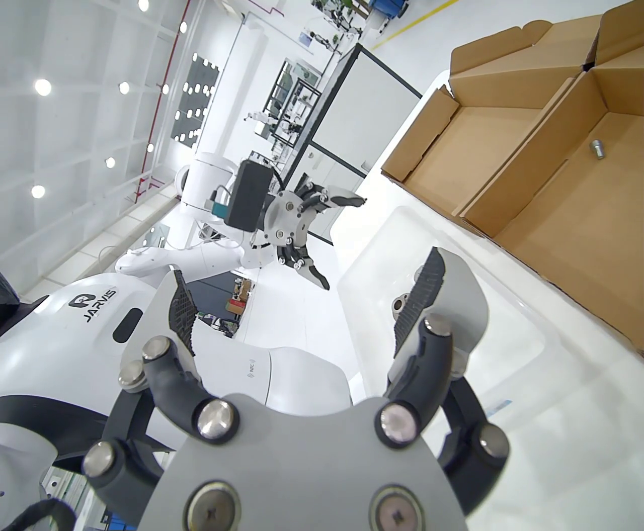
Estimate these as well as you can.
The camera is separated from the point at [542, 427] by 7.9 in.
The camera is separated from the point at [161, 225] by 251.8 in.
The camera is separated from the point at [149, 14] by 160.6 in.
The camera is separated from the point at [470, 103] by 18.7 in.
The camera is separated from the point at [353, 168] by 39.7 in.
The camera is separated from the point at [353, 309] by 16.6 in.
